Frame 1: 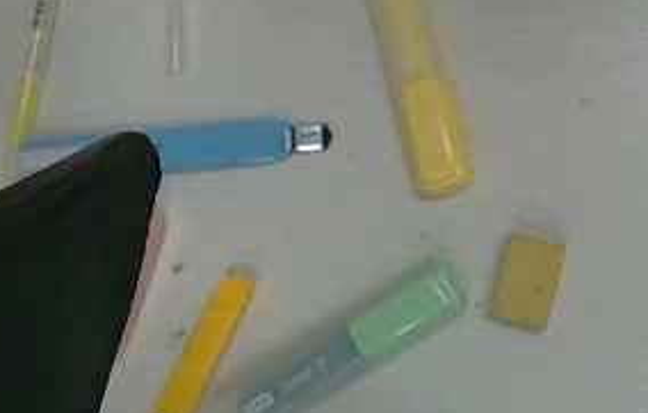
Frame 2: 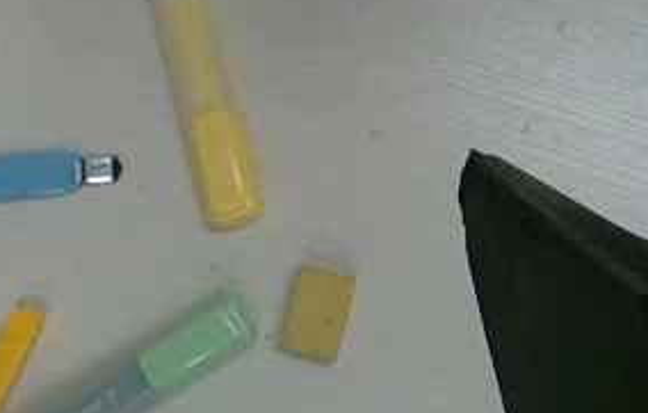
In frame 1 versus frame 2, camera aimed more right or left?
Left.
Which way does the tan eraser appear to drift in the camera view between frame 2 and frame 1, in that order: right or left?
Right.
